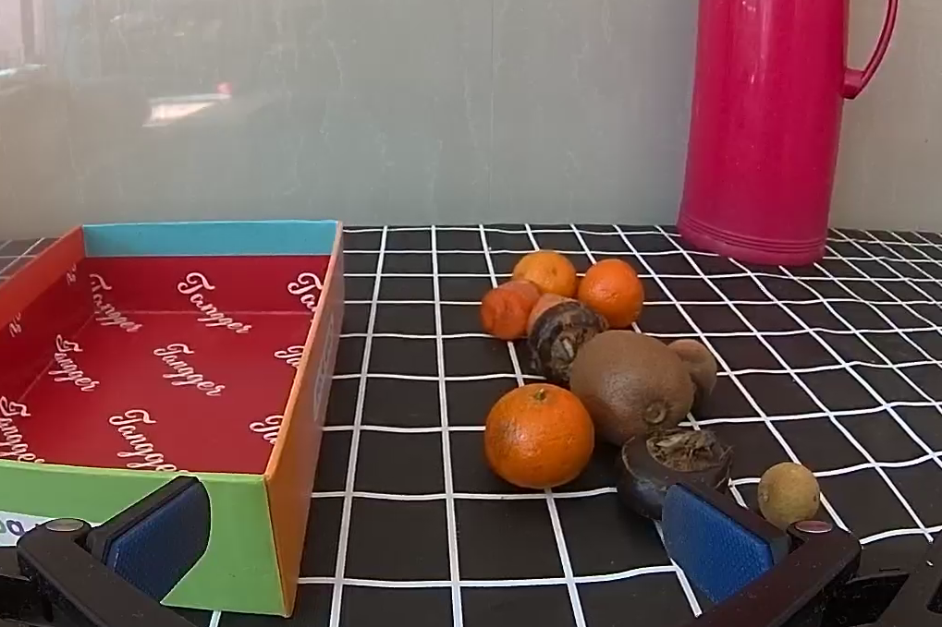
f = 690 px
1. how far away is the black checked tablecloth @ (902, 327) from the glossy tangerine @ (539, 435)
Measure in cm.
~31.8 cm
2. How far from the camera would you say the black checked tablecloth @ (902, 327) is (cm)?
~39.5 cm
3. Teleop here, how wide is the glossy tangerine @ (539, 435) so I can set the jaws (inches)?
~1.6 in
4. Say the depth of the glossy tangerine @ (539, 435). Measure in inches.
~9.8 in
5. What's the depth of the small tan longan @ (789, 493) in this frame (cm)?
~22.7 cm
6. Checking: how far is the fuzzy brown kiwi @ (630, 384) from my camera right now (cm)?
~27.0 cm
